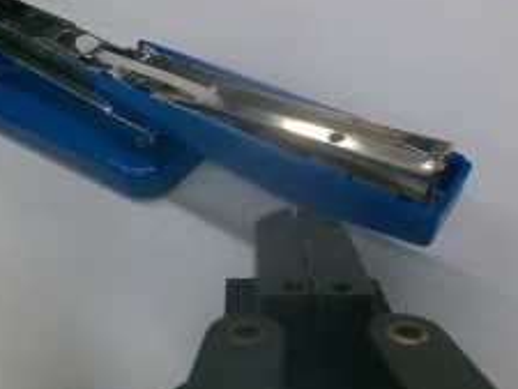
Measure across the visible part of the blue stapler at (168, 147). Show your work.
True span ≈ 4.6 cm
Opposite edges: (151, 196), (201, 60)
Span in pixels = √((201 − 151)² + (196 − 60)²) = 145 px
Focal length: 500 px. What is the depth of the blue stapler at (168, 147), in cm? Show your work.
Distance from the camera = focal length × true span / span in pixels = 500 × 4.6 / 145 = 15.9 cm
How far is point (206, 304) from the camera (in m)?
0.138
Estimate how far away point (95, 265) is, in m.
0.147
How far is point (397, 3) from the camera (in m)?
0.249
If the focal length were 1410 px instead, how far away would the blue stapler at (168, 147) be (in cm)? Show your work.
Distance from the camera = focal length × true span / span in pixels = 1410 × 4.6 / 145 = 44.7 cm
